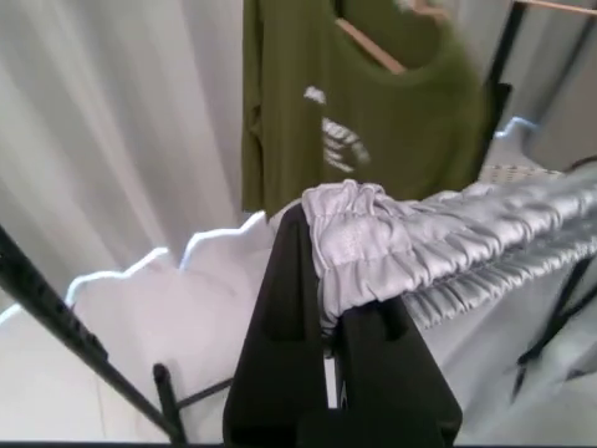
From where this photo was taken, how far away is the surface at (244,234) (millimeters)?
Depth: 1421 millimeters.
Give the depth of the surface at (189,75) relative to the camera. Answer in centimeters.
I'd estimate 99.6 centimeters.
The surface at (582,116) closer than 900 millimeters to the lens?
Nope.
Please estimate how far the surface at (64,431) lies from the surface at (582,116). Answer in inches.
74.7 inches
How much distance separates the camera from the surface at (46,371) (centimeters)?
110.3 centimeters from the camera.
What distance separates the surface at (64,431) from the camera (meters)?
Depth: 1.001 meters.
